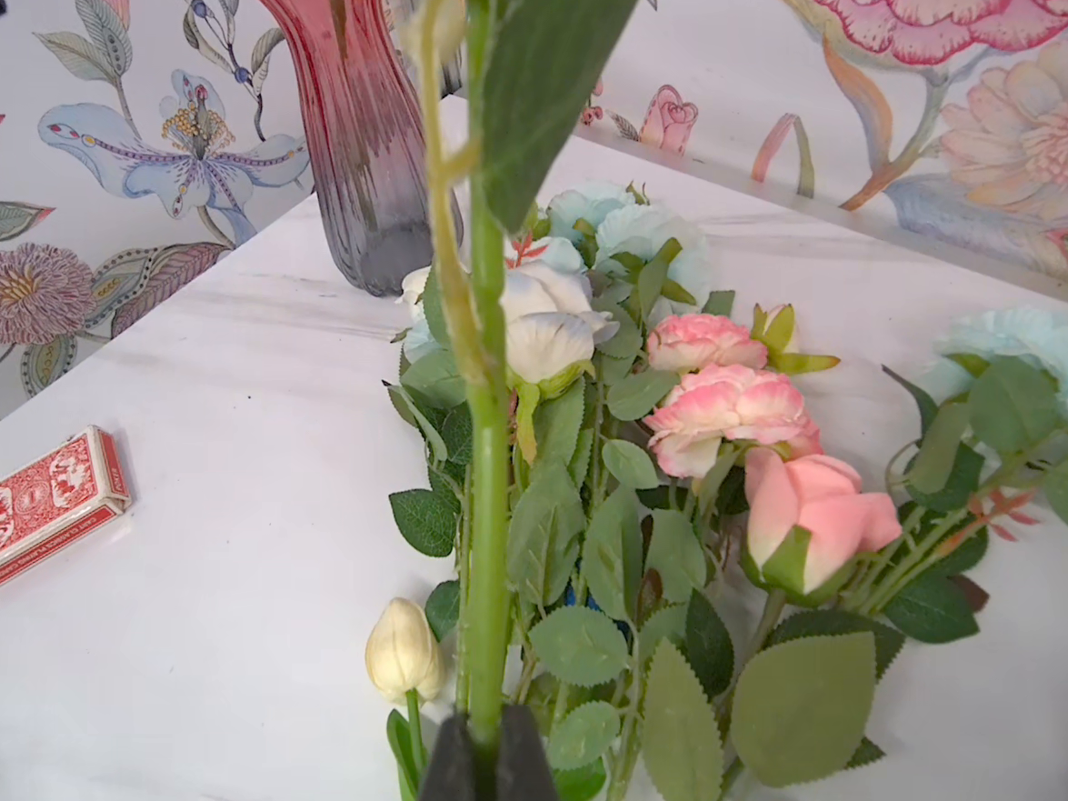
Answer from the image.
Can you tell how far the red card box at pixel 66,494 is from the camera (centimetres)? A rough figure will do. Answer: It's about 39 cm away.
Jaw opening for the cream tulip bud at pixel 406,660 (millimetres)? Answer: Around 33 mm across.
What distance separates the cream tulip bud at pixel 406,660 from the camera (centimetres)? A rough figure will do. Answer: The cream tulip bud at pixel 406,660 sits about 27 cm away.
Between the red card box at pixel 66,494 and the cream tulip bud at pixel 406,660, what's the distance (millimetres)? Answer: 259 mm or so.
